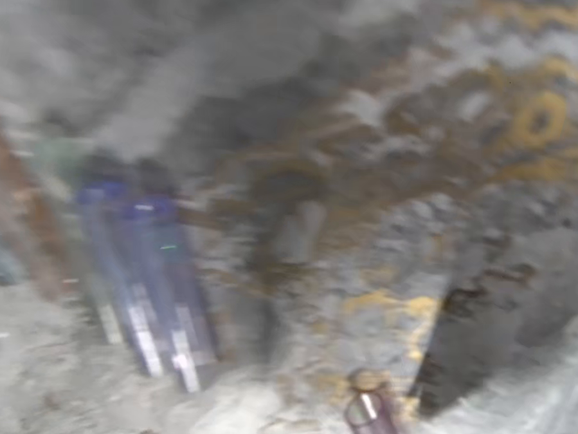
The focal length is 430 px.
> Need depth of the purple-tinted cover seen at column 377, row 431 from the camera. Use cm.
10.5 cm
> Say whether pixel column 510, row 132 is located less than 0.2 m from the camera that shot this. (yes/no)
yes
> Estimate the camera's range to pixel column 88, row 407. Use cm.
15.0 cm
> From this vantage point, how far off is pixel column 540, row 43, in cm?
6.2 cm
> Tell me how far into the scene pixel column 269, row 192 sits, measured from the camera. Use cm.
9.0 cm
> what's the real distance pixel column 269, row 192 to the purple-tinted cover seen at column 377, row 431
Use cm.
6.3 cm
